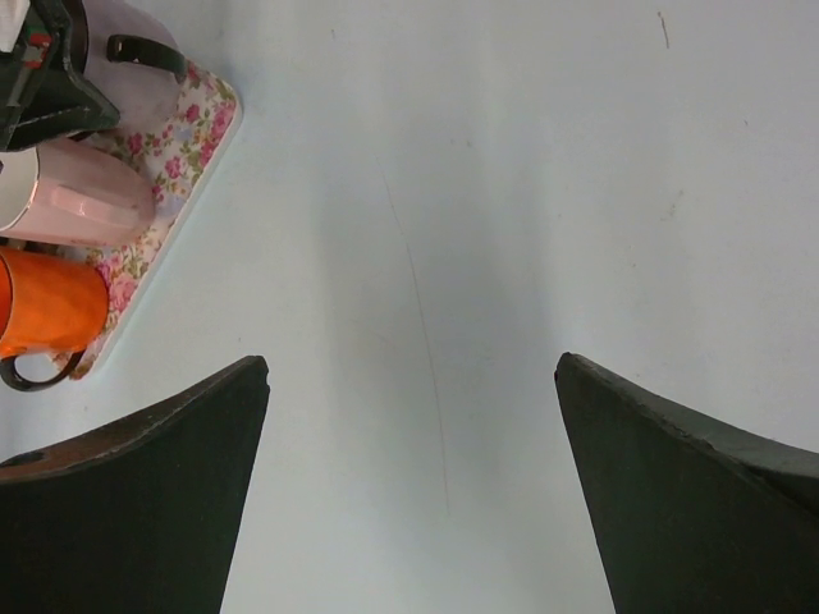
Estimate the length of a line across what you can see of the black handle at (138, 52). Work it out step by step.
True size ≈ 4.9 cm
Edges: (108, 43), (186, 67)
Size in the image = √((186 − 108)² + (67 − 43)²) = 82 px
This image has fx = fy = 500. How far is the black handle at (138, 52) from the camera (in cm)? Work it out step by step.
Depth = focal length × true size / size in the image = 500 × 4.9 / 82 = 29.9 cm
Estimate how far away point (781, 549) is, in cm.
6.0
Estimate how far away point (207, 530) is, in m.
0.106
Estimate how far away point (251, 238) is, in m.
0.403
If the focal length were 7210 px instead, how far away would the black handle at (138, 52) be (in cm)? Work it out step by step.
Depth = focal length × true size / size in the image = 7210 × 4.9 / 82 = 430.8 cm
